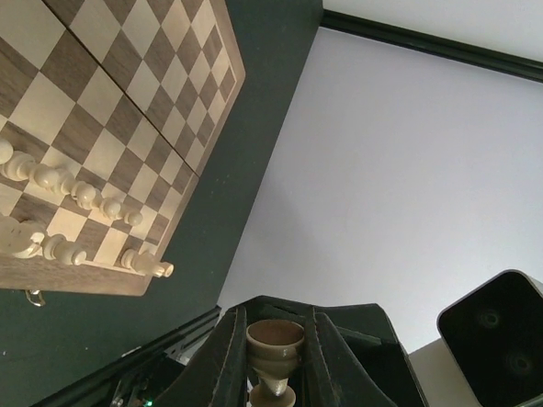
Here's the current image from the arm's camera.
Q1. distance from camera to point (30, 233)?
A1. Its depth is about 17.2 cm.

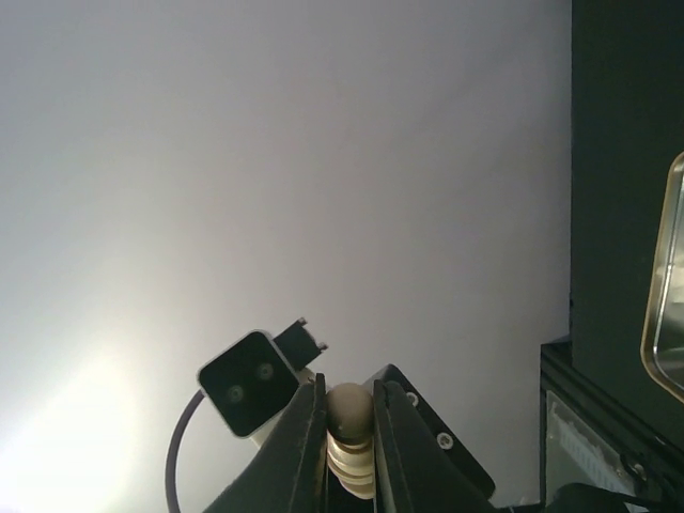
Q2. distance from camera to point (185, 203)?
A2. Its depth is about 57.0 cm.

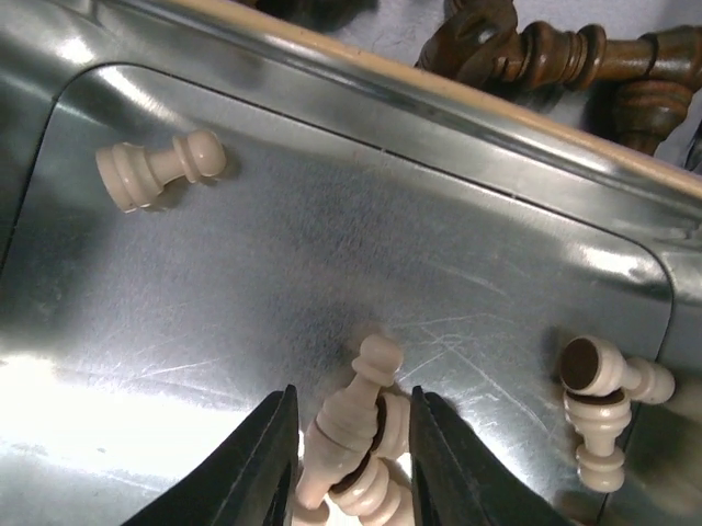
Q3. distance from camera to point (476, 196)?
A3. Its depth is about 11.9 cm.

